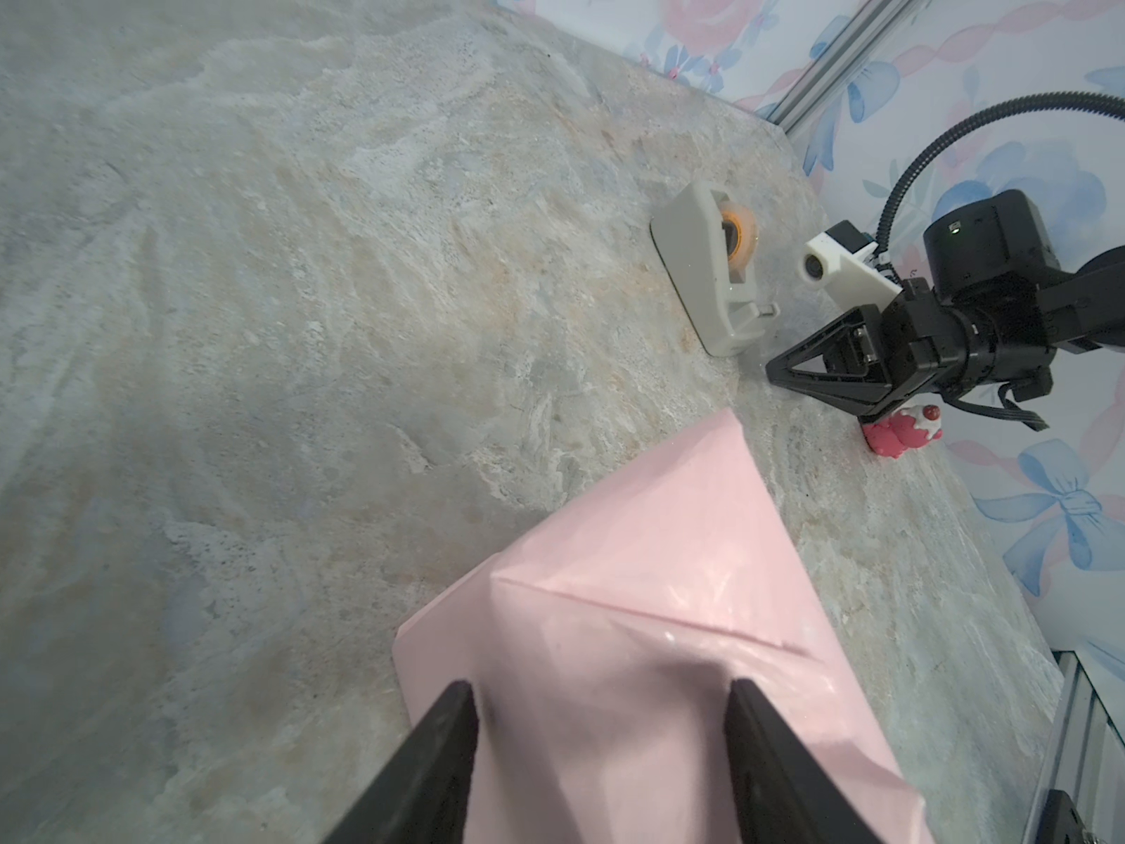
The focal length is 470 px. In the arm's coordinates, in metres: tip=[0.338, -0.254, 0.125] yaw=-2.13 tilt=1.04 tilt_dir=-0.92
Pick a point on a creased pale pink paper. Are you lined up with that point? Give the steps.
Creased pale pink paper: at (650, 596)
Going straight down, the gripper lands at: (600, 706)
Offset right in the picture: about 0.005 m
Offset up in the picture: about 0.018 m
Picture right, in the arm's axes = (cos(yaw), sin(yaw)) = (cos(-2.13), sin(-2.13)) = (-0.531, -0.848)
Picture up, in the arm's axes = (-sin(yaw), cos(yaw)) = (0.848, -0.531)
Move = offset right * picture right + offset up * picture up = 0.005 * (-0.531, -0.848) + 0.018 * (0.848, -0.531) = (0.013, -0.014) m
New position = tip + move = (0.338, -0.254) + (0.013, -0.014) = (0.351, -0.268) m
Distance to move = sqrt(0.013^2 + (-0.014)^2) = 0.019 m
Lined up (within 0.02 m)? 0.019 < 0.02, so yes
